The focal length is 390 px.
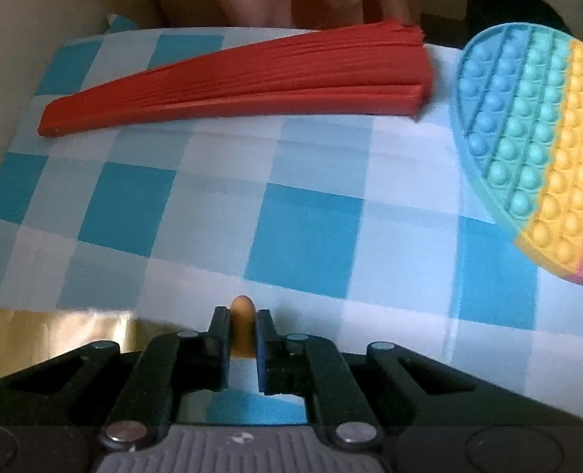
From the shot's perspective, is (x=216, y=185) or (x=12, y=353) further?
(x=216, y=185)

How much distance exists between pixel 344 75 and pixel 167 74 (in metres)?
0.113

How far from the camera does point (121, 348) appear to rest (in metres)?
0.132

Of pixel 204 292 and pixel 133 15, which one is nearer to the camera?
pixel 204 292

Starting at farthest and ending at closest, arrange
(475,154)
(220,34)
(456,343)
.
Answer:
(220,34), (475,154), (456,343)

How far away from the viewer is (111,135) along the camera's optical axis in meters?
0.236

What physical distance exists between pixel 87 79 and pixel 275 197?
18.5 centimetres

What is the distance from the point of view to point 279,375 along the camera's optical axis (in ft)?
0.343

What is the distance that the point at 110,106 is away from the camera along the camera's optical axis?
9.09 inches

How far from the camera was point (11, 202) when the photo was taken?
0.229 meters

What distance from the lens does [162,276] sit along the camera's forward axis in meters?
0.203

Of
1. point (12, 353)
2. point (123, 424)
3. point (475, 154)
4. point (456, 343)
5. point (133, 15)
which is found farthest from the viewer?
point (133, 15)

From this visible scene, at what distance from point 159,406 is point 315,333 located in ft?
0.405

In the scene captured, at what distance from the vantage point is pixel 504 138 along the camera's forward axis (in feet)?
0.656

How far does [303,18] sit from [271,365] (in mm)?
431

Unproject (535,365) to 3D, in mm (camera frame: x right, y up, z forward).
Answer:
(133, -69, 171)

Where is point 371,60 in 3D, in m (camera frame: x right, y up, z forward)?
(0.049, 0.102, 0.209)

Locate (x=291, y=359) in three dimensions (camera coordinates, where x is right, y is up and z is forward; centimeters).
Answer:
(0.1, -3.5, 10.8)

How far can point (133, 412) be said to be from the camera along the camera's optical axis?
6.6 centimetres

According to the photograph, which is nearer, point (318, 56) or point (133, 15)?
point (318, 56)

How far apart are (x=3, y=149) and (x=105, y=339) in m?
0.219

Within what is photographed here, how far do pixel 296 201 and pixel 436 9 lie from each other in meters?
0.907

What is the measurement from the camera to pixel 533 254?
0.184 metres
